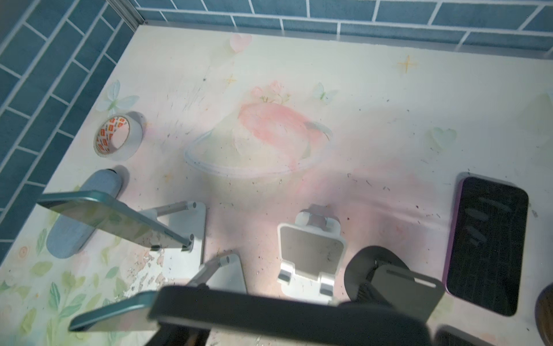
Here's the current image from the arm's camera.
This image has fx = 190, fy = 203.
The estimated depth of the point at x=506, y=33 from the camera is 314 millimetres.
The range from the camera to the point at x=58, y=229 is 342 millimetres.
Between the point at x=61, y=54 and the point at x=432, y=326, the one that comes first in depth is the point at x=432, y=326.
